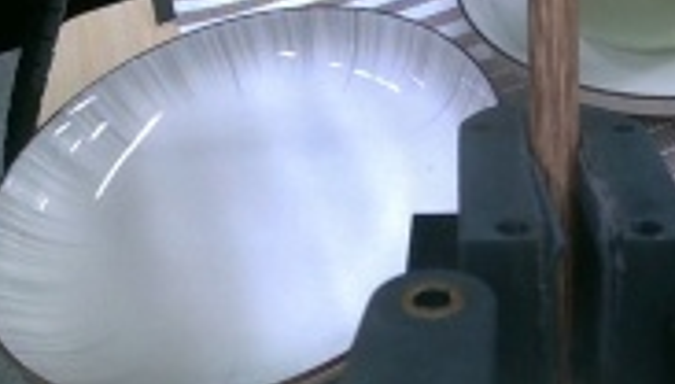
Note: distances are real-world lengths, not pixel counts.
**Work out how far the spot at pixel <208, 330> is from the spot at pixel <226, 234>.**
approx 1.6 in

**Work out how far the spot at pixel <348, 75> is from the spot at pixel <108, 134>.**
approx 3.8 in

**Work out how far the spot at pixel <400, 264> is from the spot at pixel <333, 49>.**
approx 4.3 in

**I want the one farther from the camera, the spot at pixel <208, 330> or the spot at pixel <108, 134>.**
The more distant is the spot at pixel <108, 134>.

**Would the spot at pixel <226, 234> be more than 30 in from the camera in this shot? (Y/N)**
N

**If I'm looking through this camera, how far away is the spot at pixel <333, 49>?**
13.4 in or so.

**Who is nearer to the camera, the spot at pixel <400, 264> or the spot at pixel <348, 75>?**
The spot at pixel <400, 264> is closest.

